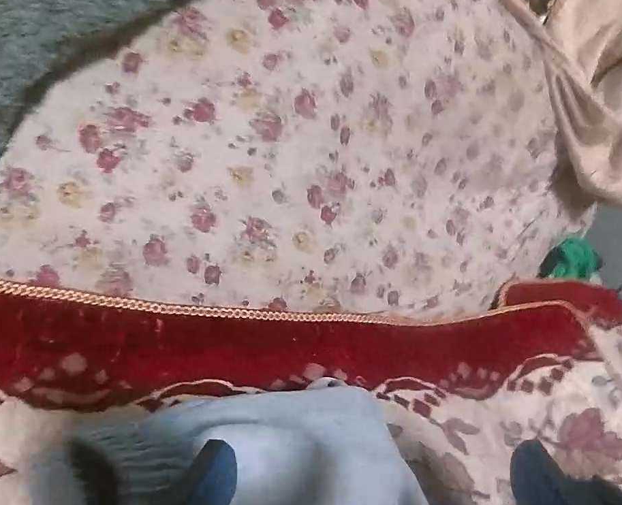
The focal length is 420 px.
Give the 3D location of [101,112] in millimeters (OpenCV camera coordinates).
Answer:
(-204, -142, 356)

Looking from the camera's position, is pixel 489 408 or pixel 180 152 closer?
pixel 180 152

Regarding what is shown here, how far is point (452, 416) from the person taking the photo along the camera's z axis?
50.3 cm

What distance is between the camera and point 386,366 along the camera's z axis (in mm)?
544

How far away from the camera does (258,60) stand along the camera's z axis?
410 millimetres

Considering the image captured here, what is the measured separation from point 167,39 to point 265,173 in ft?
0.60

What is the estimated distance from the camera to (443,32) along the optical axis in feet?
1.62

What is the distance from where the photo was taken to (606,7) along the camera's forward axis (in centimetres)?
67.2

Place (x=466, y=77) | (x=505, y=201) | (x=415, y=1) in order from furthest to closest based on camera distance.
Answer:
(x=505, y=201), (x=466, y=77), (x=415, y=1)

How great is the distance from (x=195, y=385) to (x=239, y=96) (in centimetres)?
29.6

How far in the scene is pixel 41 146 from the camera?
12.97 inches

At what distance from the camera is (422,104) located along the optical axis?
0.53 metres

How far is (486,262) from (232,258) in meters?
0.45

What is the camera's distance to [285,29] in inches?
16.10

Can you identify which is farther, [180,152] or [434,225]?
[434,225]

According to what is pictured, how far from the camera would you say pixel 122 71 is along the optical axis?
0.35 meters

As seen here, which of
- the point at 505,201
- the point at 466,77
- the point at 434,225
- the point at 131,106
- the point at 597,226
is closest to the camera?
the point at 131,106

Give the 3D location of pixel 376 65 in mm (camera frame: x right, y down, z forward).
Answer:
(71, -232, 474)

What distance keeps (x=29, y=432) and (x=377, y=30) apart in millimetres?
539

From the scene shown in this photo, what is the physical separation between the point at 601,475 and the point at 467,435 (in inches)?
10.39

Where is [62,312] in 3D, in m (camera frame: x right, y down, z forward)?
(-0.241, 0.044, 0.349)

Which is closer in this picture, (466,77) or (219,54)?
(219,54)

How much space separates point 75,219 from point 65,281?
0.06 m
